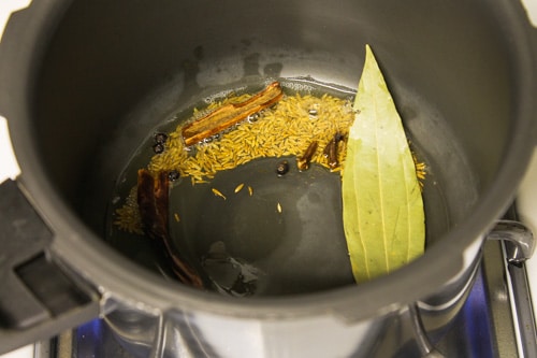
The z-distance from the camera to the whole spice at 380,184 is 49.7 centimeters.
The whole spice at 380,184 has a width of 3.4 centimeters.
